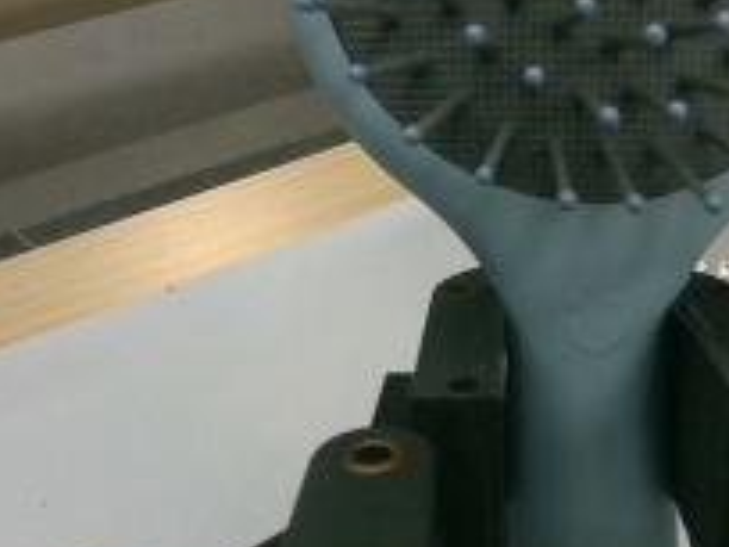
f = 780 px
the hairbrush at x=584, y=387 depth from viewpoint	8.8cm
distant one of the surface at x=316, y=273, the surface at x=552, y=116	The surface at x=316, y=273
camera range gap the surface at x=201, y=37 over the surface at x=201, y=166	45.1cm
depth of the surface at x=487, y=530	7.7cm
the surface at x=477, y=509 distance from viewpoint	7.7cm
the surface at x=552, y=116 to the hairbrush at x=584, y=387 straight line	3.2cm
